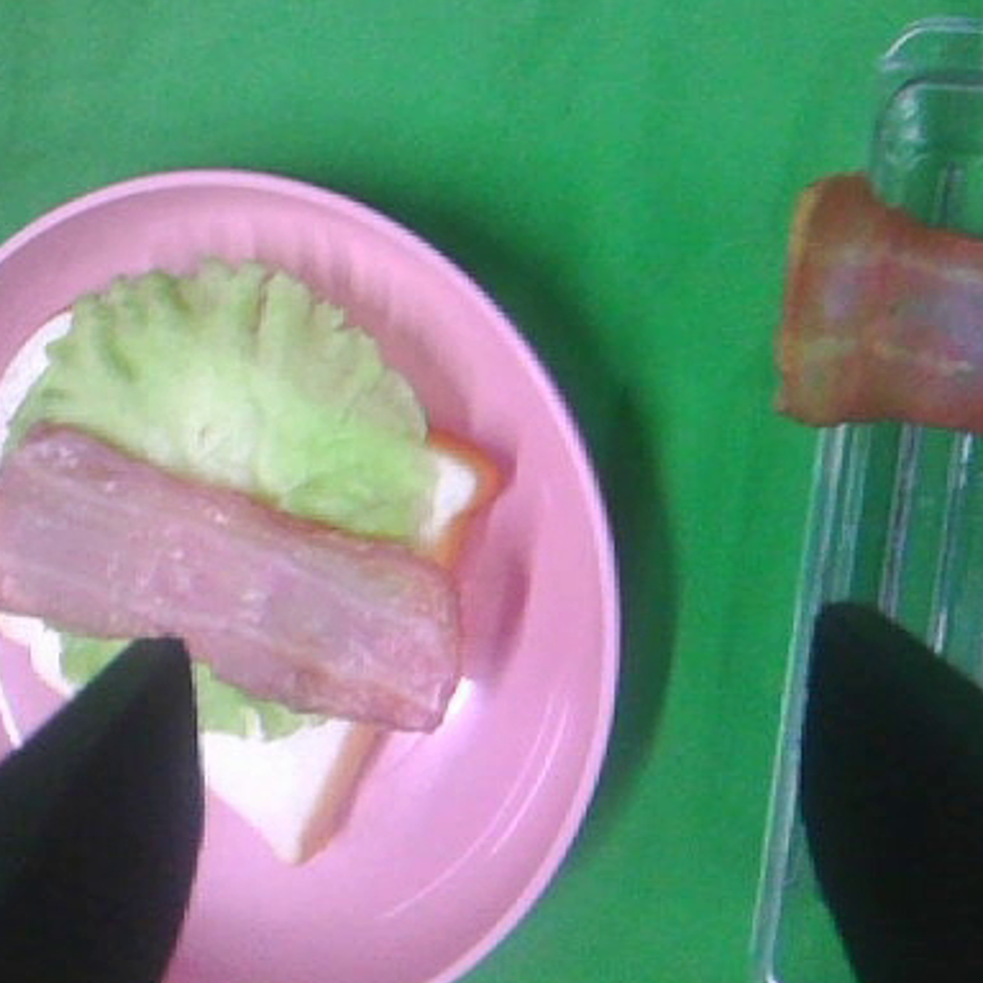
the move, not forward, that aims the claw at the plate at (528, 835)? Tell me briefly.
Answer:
Slide 1.5 centimeters to the right and 13.5 centimeters down.
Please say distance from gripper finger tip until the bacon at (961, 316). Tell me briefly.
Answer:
I estimate 20.1 centimeters.
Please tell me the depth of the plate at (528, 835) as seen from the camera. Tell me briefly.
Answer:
30.1 centimeters or so.
